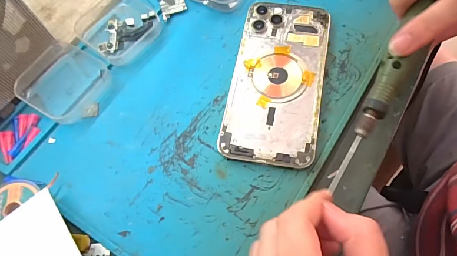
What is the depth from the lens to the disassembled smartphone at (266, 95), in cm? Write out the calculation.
Edge pixels: (286, 3), (264, 163)
Physical span parallel to the image plane ≈ 14.2 cm
Span in the image = √((286 - 264)² + (163 - 3)²) = 162 px
Focal length ≈ 330 px
Distance = focal length · physical span / span in the image = 330 · 14.2 / 162 = 28.9 cm
